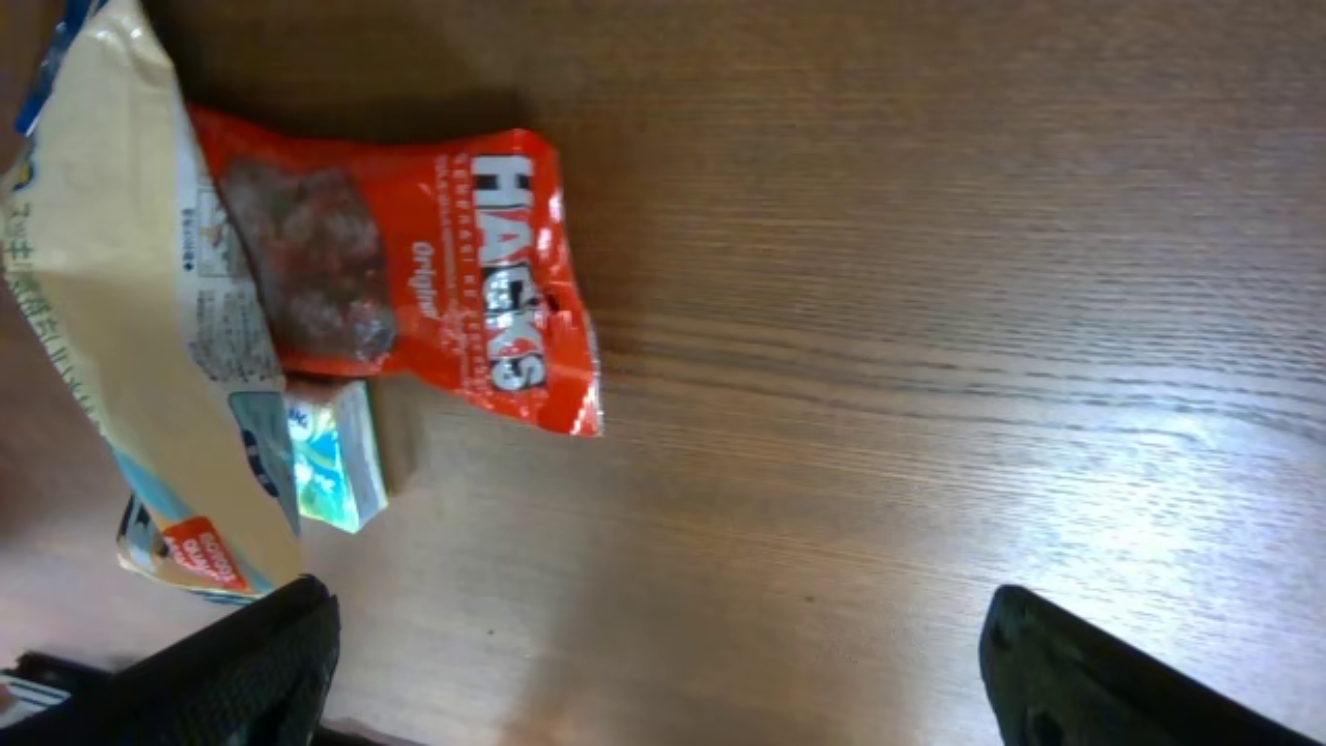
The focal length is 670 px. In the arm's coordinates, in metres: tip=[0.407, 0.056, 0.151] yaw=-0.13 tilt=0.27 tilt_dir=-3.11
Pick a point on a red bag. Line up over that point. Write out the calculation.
Red bag: pixel (402, 237)
Where the gripper would land: (783, 270)
Gap right in the picture ≈ -0.123 m
Gap up in the picture ≈ 0.011 m
Picture right, in the arm's axes = (cos(yaw), sin(yaw)) = (cos(-0.13), sin(-0.13)) = (0.992, -0.130)
Picture up, in the arm's axes = (-sin(yaw), cos(yaw)) = (0.130, 0.992)
Move = gap right · picture right + gap up · picture up = -0.123 · (0.992, -0.130) + 0.011 · (0.130, 0.992) = (-0.121, 0.027) m
Target = tip + move = (0.407, 0.056) + (-0.121, 0.027) = (0.286, 0.083) m
Length of the move = √((-0.121)² + 0.027²) = 0.124 m
Lined up already (within 0.02 m)? 0.124 ≥ 0.02, so no
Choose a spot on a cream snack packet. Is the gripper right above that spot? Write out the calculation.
Cream snack packet: pixel (127, 270)
Where the gripper would land: (783, 270)
Gap right in the picture ≈ -0.210 m
Gap up in the picture ≈ 0.003 m
Picture right, in the arm's axes = (cos(yaw), sin(yaw)) = (cos(-0.13), sin(-0.13)) = (0.992, -0.130)
Picture up, in the arm's axes = (-sin(yaw), cos(yaw)) = (0.130, 0.992)
Move = gap right · picture right + gap up · picture up = -0.210 · (0.992, -0.130) + 0.003 · (0.130, 0.992) = (-0.208, 0.030) m
Target = tip + move = (0.407, 0.056) + (-0.208, 0.030) = (0.199, 0.086) m
Length of the move = √((-0.208)² + 0.030²) = 0.210 m
Lined up (within 0.02 m)? 0.210 ≥ 0.02, so no
